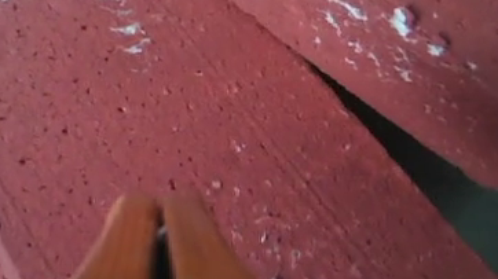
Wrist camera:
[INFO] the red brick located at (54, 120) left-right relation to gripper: left
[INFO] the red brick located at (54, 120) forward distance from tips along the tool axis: 0.084 meters
